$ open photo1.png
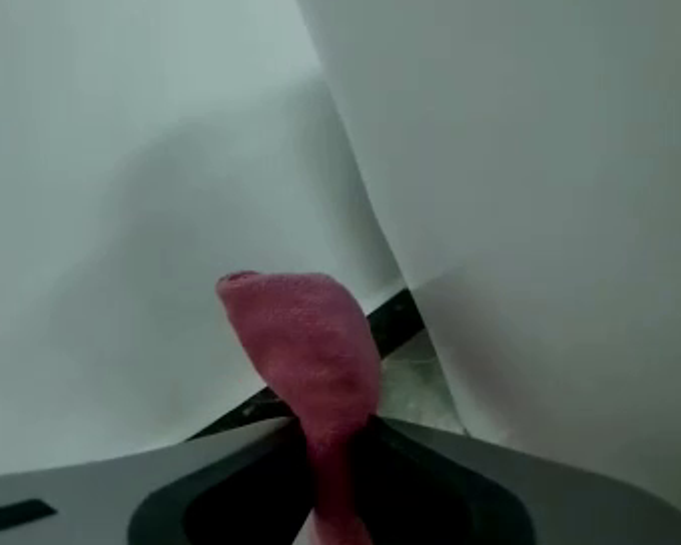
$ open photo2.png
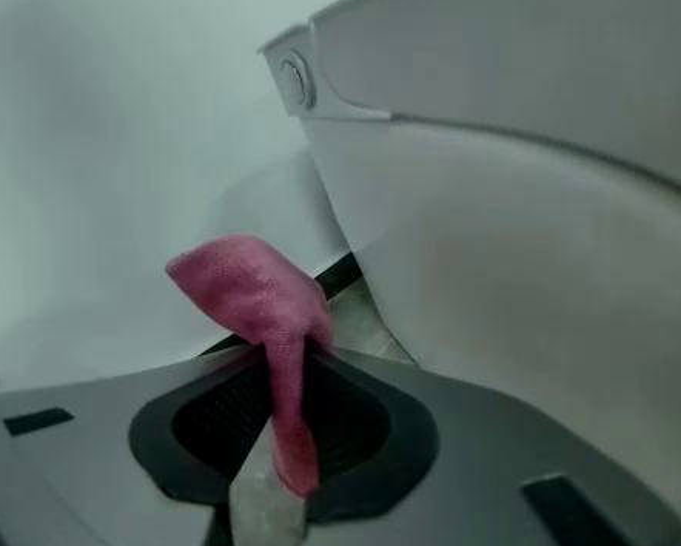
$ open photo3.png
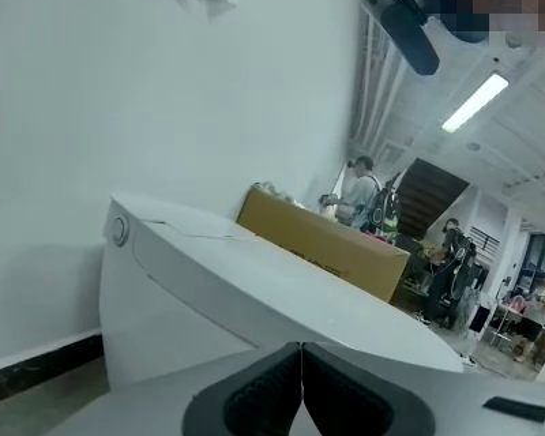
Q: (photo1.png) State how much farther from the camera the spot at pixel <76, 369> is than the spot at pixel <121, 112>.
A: 5.8 centimeters
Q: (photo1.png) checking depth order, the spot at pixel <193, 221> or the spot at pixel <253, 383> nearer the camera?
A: The spot at pixel <193, 221>
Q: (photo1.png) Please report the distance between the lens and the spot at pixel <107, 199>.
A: 18.5 centimeters
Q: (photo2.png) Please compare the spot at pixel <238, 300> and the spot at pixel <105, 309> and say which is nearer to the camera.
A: The spot at pixel <238, 300>
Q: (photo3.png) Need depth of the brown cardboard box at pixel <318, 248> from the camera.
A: 88.8 centimeters
